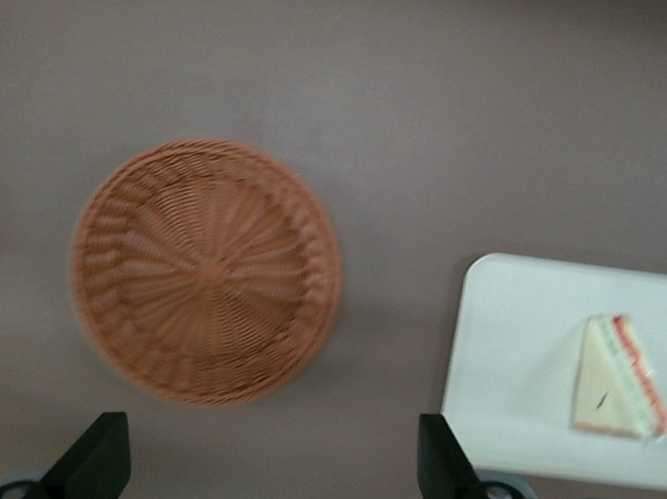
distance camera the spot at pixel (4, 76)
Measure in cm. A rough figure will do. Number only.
55
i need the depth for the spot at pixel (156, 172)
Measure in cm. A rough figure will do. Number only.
53
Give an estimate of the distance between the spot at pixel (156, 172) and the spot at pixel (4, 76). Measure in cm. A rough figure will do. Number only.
22
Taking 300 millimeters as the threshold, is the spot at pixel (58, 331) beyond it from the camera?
Yes
